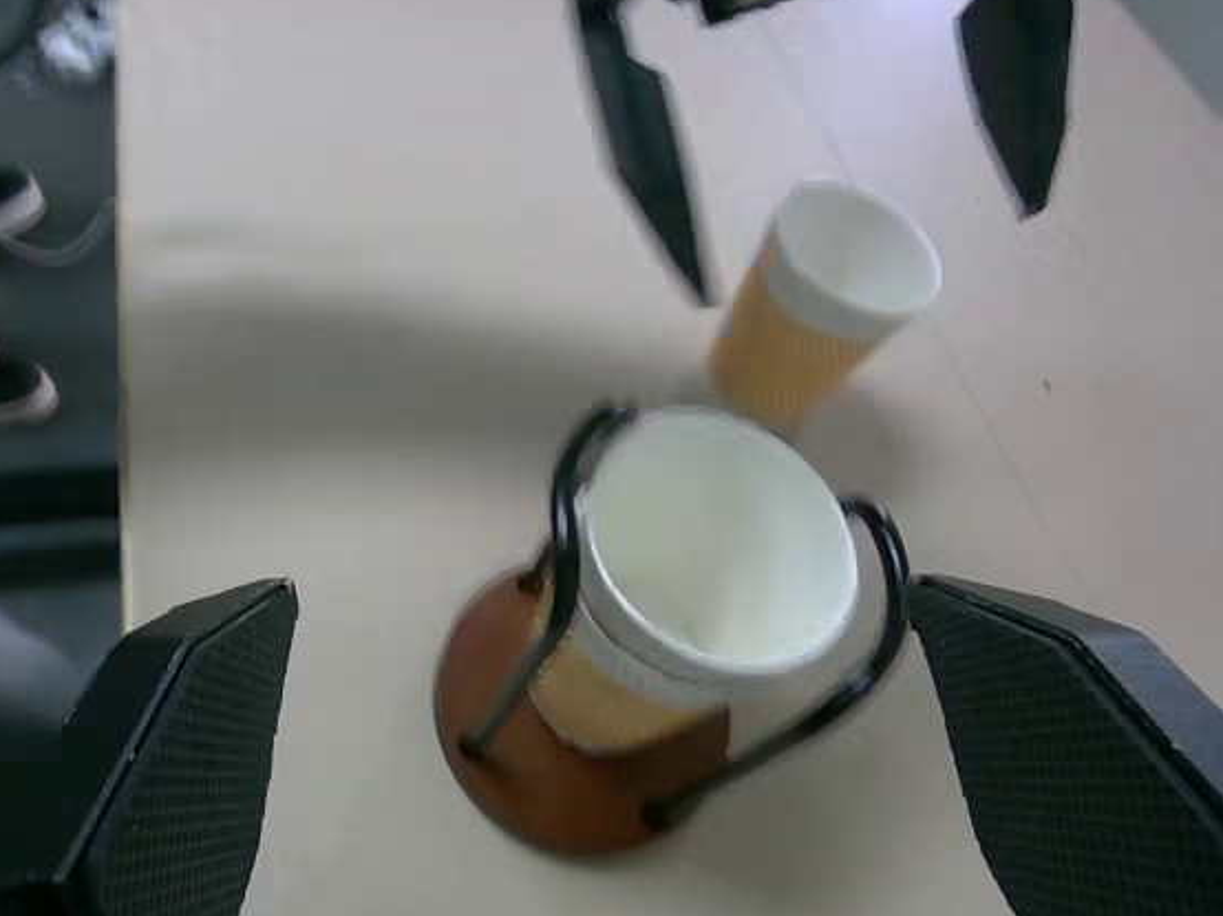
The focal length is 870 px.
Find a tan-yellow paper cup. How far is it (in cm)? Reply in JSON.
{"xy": [846, 270], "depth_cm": 37.0}
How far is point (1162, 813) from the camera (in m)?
0.063
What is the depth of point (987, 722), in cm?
8.6
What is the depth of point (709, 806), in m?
0.299
